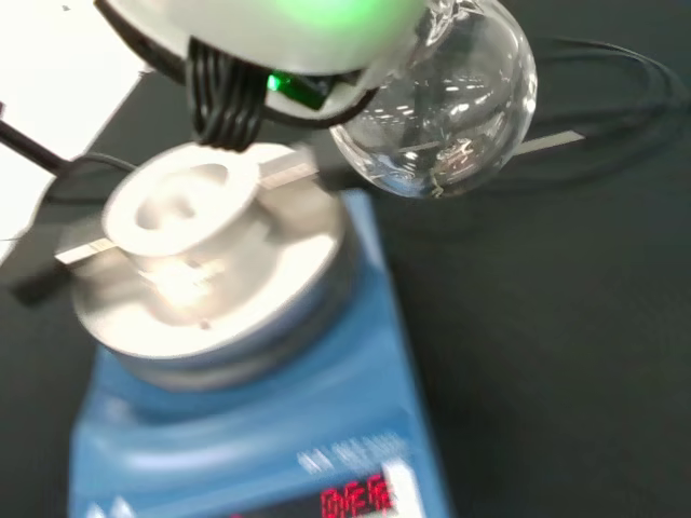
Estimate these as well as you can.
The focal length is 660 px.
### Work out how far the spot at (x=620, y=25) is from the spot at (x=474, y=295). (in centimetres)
The distance is about 29.5 centimetres.

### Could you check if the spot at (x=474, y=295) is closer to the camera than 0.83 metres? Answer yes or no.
yes

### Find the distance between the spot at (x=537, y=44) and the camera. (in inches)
21.3 inches.

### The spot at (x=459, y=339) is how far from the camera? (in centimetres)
Maybe 35.6 centimetres.

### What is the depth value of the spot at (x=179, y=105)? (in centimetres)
Its depth is about 63.3 centimetres.

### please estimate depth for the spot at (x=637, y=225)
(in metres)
Roughly 0.380 metres from the viewpoint.

